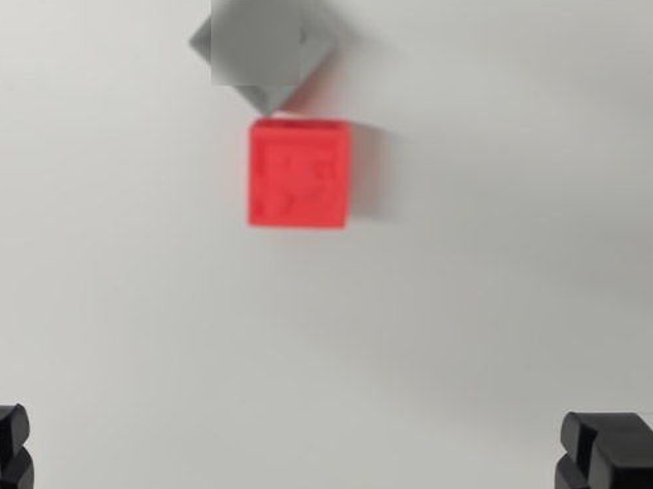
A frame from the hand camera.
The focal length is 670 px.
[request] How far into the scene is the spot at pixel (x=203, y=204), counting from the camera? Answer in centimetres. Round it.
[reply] 41 cm
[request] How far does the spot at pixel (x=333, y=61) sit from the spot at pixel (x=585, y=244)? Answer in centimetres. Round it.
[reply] 20 cm
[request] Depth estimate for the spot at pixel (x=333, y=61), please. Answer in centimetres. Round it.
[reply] 39 cm
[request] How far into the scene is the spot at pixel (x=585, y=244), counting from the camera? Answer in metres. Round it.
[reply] 0.43 m
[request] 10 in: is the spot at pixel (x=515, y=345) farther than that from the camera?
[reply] yes
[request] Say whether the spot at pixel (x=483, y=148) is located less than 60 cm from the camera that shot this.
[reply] yes
